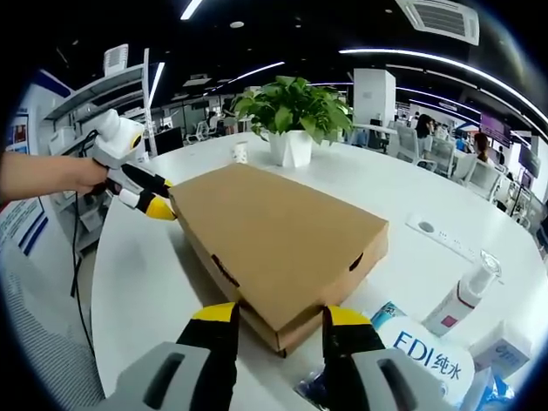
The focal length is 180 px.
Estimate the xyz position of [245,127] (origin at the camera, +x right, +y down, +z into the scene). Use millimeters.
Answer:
(-883, -2386, 5221)

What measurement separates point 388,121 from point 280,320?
17.937ft

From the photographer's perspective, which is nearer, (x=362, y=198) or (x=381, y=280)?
(x=381, y=280)

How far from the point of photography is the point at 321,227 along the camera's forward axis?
6.08 inches

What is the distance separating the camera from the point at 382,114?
391.5 centimetres

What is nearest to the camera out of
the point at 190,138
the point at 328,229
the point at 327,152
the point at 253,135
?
the point at 328,229

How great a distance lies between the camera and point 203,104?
532.0cm

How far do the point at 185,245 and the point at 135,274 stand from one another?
10.7 centimetres

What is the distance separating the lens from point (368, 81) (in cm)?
379.2

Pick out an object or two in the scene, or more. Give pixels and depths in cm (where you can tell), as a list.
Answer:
- flat brown cardboard shoe box (276, 234): 15.0 cm
- potted green plant (294, 113): 48.7 cm
- white spray bottle (465, 297)

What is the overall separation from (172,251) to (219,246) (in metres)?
0.191

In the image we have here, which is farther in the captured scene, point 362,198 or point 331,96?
point 331,96

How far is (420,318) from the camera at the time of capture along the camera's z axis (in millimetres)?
138

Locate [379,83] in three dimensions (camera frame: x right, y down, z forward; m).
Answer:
(2.800, -3.440, 3.600)

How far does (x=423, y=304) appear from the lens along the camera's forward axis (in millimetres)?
153

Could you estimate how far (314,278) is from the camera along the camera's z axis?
0.110m

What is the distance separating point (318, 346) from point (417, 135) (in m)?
2.405

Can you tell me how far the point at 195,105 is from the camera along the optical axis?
521.8cm
